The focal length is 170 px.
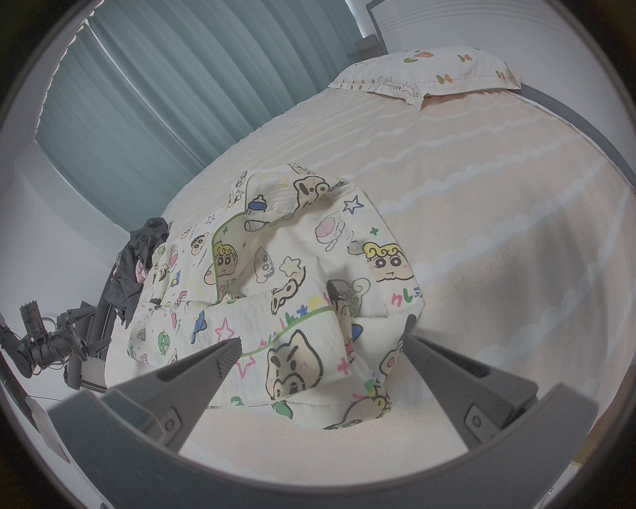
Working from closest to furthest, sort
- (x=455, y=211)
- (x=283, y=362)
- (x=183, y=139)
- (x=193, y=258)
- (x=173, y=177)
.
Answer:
1. (x=283, y=362)
2. (x=455, y=211)
3. (x=193, y=258)
4. (x=183, y=139)
5. (x=173, y=177)

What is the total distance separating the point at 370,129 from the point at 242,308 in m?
0.348

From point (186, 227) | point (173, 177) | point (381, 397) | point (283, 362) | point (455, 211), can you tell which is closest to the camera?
point (381, 397)

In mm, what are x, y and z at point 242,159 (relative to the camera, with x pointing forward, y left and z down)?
(562, 283, -357)

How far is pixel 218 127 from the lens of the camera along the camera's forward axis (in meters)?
1.062

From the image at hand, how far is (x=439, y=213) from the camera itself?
0.134 metres

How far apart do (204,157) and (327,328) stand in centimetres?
177.4

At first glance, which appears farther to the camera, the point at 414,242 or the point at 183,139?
the point at 183,139

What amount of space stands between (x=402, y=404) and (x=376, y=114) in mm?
457

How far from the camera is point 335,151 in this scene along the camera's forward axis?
0.272 m

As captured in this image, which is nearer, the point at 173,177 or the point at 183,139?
the point at 183,139

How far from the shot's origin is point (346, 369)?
74 mm

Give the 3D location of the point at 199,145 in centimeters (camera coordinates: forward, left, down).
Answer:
(113.5, 101.5, -93.6)

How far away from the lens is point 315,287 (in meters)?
0.107

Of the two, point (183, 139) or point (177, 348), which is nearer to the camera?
point (177, 348)

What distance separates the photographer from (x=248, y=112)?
40.74 inches

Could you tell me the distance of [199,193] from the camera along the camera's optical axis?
0.623m

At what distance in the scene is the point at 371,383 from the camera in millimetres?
76

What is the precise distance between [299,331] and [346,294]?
2.20 inches

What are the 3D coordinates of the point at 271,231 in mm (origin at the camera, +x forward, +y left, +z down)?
(205, 57, -28)

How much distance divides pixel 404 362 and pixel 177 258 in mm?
448

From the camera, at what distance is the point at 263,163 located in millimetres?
409

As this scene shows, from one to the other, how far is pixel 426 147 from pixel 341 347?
254 mm
